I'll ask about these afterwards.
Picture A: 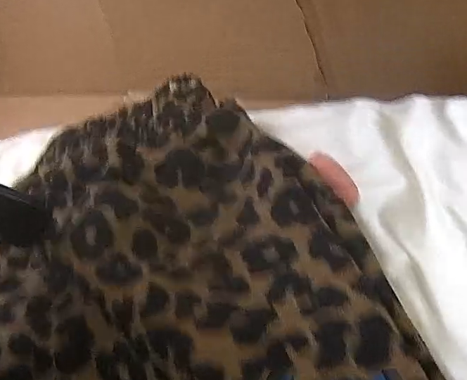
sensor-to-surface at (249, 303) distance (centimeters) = 20
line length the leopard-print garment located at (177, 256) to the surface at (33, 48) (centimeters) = 40
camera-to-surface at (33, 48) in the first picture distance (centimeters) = 53
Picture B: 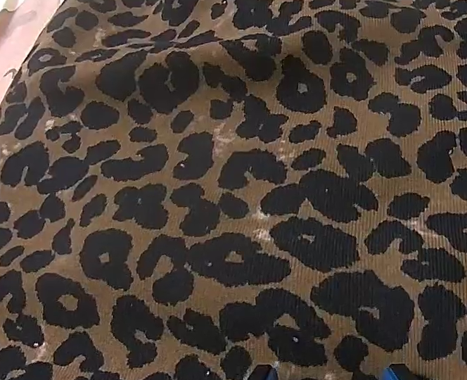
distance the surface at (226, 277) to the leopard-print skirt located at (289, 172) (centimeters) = 5
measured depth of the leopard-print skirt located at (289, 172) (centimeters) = 19
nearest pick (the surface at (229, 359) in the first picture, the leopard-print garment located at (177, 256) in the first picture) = surface at (229, 359) in the first picture
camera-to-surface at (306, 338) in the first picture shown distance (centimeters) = 18
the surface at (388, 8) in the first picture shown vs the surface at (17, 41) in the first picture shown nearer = surface at (388, 8) in the first picture shown
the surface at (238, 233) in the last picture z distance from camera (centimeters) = 18
